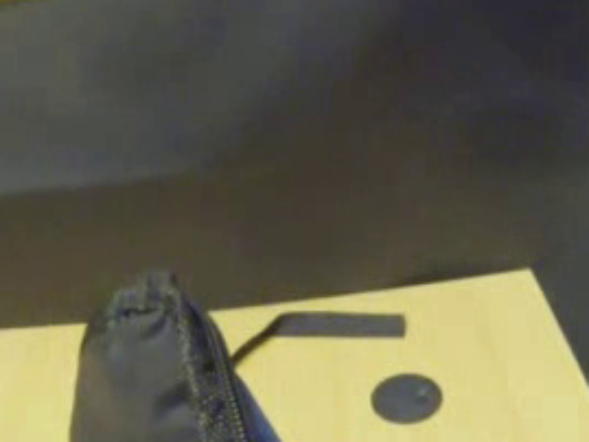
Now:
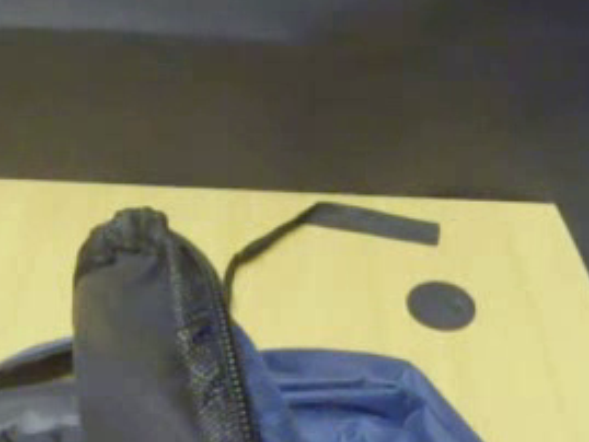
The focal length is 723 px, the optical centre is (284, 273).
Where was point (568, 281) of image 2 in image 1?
[541, 348]
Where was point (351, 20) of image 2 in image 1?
[258, 135]
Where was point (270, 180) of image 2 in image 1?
[237, 298]
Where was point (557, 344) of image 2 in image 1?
[527, 418]
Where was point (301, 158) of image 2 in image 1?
[262, 271]
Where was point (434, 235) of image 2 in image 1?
[400, 326]
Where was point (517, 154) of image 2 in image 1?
[481, 225]
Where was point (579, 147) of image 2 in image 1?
[528, 210]
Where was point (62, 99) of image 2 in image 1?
[26, 250]
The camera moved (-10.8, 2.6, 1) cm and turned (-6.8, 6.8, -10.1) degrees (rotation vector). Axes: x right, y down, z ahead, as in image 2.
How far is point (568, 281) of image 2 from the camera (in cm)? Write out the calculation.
Match in image 1: (541, 348)
Lens distortion: too large to triangulate
Depth ~ 58.9 cm
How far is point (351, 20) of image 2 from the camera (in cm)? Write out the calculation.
Match in image 1: (258, 135)
Lens distortion: too large to triangulate
Depth ~ 52.0 cm
